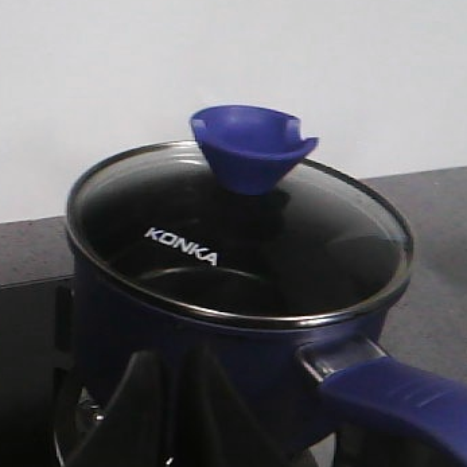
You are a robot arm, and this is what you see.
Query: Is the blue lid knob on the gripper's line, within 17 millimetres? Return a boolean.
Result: false
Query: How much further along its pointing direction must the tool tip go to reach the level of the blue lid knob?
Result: approx. 168 millimetres
